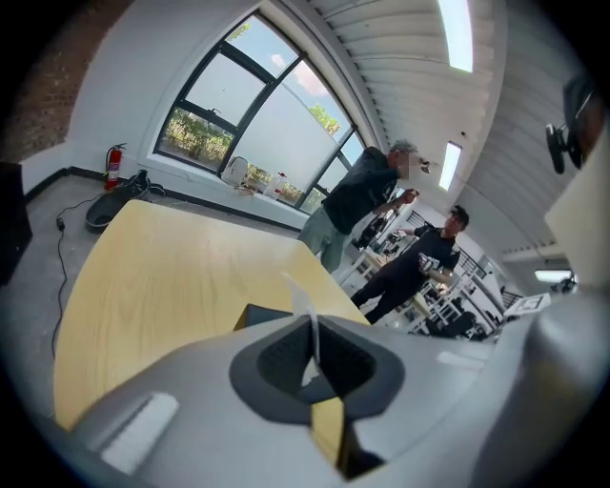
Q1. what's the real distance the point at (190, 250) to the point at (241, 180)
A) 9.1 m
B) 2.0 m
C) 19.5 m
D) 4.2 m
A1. B

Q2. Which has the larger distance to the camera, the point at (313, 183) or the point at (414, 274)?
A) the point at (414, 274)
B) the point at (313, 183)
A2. B

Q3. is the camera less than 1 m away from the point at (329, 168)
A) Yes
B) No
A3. B

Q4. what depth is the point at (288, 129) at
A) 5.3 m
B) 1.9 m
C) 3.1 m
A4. B

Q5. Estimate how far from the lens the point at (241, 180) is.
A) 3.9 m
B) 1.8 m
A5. B

